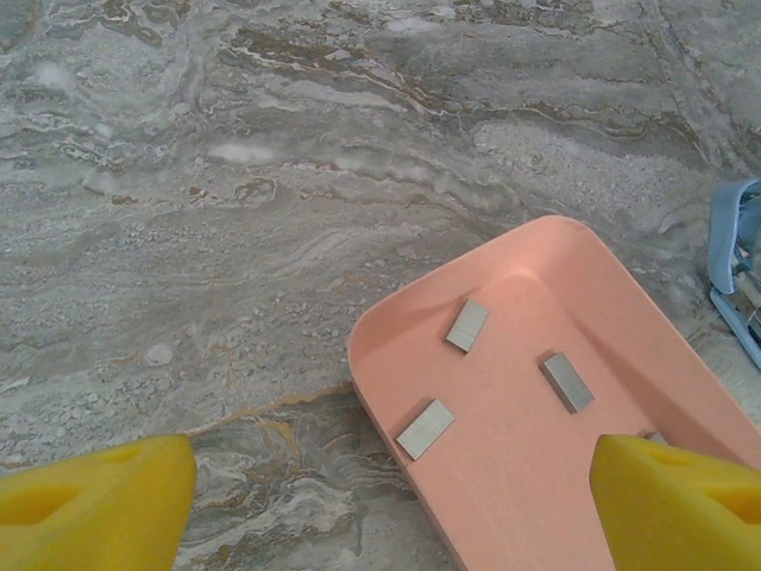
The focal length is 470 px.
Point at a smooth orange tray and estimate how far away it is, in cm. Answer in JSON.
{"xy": [523, 475], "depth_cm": 20.6}
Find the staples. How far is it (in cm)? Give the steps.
Location: (467, 325)
Endpoints: (456, 347), (479, 303)
Size in the image = √((479 - 456)² + (347 - 303)²) = 50 px
Real size ≈ 2.5 cm
Distance from the camera = focal length × real size / size in the image = 470 × 2.5 / 50 = 23.5 cm
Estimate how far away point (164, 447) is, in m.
0.08
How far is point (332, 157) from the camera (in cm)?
26.0
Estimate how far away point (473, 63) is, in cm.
31.2
